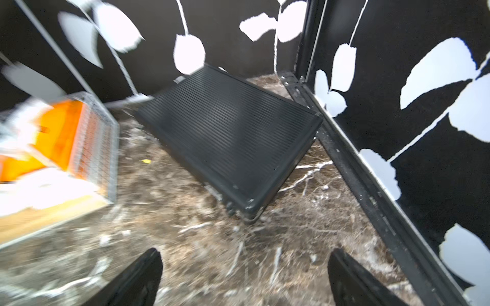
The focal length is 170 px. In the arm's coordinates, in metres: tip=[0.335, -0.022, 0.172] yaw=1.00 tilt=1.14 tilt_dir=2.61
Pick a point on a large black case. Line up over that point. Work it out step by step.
Large black case: at (239, 134)
Where the gripper would land: (252, 282)
Gap right in the picture ≈ -0.015 m
Gap up in the picture ≈ 0.177 m
Picture right, in the arm's axes = (cos(yaw), sin(yaw)) = (cos(1.00), sin(1.00)) = (0.540, 0.841)
Picture up, in the arm's axes = (-sin(yaw), cos(yaw)) = (-0.841, 0.540)
Move = gap right * picture right + gap up * picture up = -0.015 * (0.540, 0.841) + 0.177 * (-0.841, 0.540) = (-0.157, 0.083) m
Goal = tip + move = (0.335, -0.022) + (-0.157, 0.083) = (0.178, 0.061) m
Distance to move = sqrt((-0.157)^2 + 0.083^2) = 0.178 m
Lined up to begin with (within 0.02 m)? 0.178 >= 0.02, so no
